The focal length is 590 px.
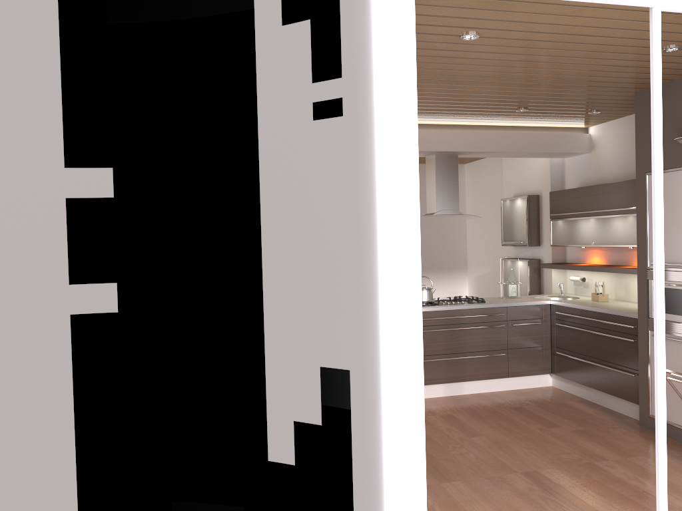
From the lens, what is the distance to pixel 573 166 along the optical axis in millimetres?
6505

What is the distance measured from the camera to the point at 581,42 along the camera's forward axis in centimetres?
345

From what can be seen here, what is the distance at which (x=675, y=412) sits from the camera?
4463mm

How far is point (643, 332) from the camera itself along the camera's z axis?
4.75 metres

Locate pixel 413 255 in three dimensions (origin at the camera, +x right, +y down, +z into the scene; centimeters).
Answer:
(26, 0, 212)

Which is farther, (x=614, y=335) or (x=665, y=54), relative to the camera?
(x=614, y=335)

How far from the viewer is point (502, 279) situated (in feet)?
24.4

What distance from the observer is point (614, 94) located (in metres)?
4.76

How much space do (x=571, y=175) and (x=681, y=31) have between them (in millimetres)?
3302

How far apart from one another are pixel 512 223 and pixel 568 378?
2132 mm

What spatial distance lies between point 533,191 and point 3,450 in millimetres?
6331

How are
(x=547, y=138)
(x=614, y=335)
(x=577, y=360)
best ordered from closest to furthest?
(x=614, y=335) → (x=577, y=360) → (x=547, y=138)

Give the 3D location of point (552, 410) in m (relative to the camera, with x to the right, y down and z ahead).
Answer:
(1.90, 1.39, 5.31)

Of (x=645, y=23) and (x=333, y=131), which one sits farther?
(x=645, y=23)

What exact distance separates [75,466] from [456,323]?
14.5 feet

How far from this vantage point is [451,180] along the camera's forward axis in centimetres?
592

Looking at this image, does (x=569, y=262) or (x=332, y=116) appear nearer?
(x=332, y=116)

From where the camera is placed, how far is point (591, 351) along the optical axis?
17.9ft

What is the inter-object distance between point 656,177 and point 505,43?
1439mm

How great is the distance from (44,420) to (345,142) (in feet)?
4.27

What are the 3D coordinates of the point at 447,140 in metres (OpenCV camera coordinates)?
(1.05, -1.14, 5.82)

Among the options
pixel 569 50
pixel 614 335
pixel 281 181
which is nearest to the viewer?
pixel 281 181

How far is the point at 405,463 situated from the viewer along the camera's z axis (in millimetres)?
2098
